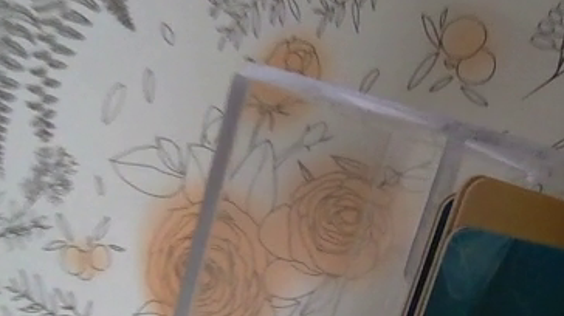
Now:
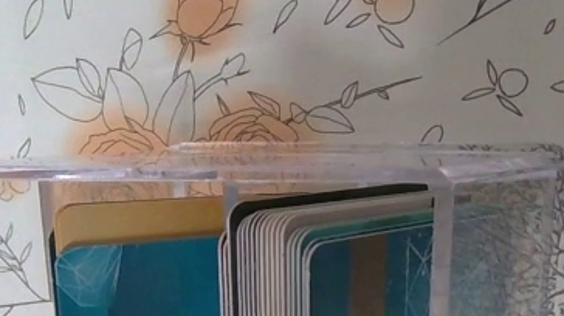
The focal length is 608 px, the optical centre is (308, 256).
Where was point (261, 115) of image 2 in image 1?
[347, 178]
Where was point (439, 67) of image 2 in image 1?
[524, 121]
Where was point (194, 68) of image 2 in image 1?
[274, 138]
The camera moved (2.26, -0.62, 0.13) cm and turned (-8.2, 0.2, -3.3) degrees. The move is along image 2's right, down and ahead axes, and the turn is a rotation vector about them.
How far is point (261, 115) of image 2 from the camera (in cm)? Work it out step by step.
Match in image 1: (347, 178)
Lens distortion: small
Without the rotation = (347, 178) rotated by (8.2, -0.2, 3.3) degrees = (353, 90)
Shift in x = 353 − 261 = 92 px
Pixels from centre = 353 − 308 = 45 px
Depth = (focal length × move right − pixels from centre × move ahead) ÷ shift = (608 × 2.26 − 45 × 0.13) ÷ 92 = (1374.08 − 5.85) ÷ 92 = 1368.23 ÷ 92 = 14.9 cm
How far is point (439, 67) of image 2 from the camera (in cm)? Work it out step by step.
Match in image 1: (524, 121)
Lens distortion: small
Without the rotation = (524, 121) rotated by (8.2, -0.2, 3.3) degrees = (541, 40)
Shift in x = 541 − 439 = 102 px
Pixels from centre = 541 − 308 = 233 px
Depth = (focal length × move right − pixels from centre × move ahead) ÷ shift = (608 × 2.26 − 233 × 0.13) ÷ 102 = (1374.08 − 30.29) ÷ 102 = 1343.79 ÷ 102 = 13.2 cm
